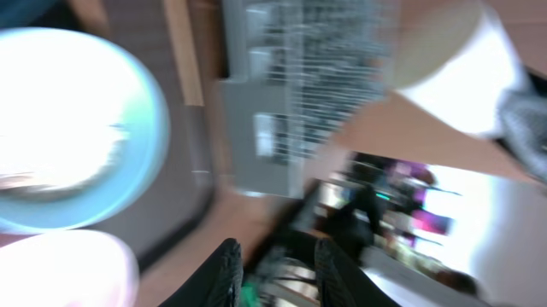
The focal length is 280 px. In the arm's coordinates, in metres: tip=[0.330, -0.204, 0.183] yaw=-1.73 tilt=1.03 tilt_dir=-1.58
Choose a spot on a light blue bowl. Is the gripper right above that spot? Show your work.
Light blue bowl: pixel (27, 217)
Where the gripper would land: (47, 159)
Gap right in the picture ≈ -0.022 m
Gap up in the picture ≈ -0.026 m
Picture right, in the arm's axes = (cos(yaw), sin(yaw)) = (cos(-1.73), sin(-1.73)) = (-0.159, -0.987)
Picture up, in the arm's axes = (-sin(yaw), cos(yaw)) = (0.987, -0.159)
Move = gap right · picture right + gap up · picture up = -0.022 · (-0.159, -0.987) + (-0.026) · (0.987, -0.159) = (-0.022, 0.026) m
New position = tip + move = (0.330, -0.204) + (-0.022, 0.026) = (0.308, -0.178) m
Length of the move = √((-0.022)² + 0.026²) = 0.034 m
Lined up (within 0.02 m)? 0.034 ≥ 0.02, so no
